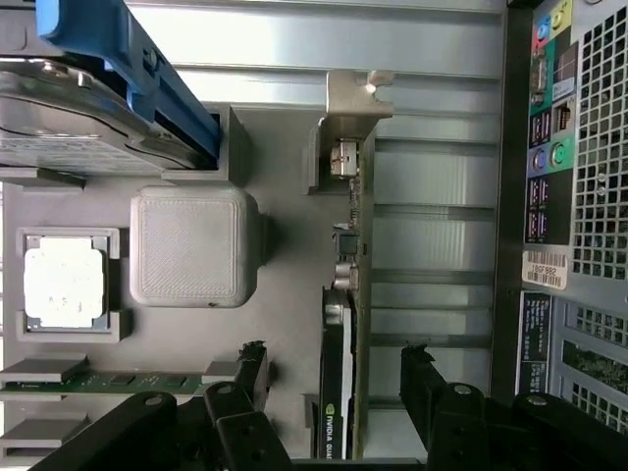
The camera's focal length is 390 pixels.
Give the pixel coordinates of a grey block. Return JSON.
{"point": [192, 245]}
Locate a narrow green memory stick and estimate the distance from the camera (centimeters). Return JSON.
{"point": [107, 380], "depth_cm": 21.4}
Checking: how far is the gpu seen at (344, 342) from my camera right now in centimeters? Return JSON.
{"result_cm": 15.5}
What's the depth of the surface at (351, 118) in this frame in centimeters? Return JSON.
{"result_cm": 11.3}
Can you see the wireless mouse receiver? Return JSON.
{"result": false}
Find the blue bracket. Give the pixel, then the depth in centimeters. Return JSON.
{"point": [136, 69], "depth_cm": 9.3}
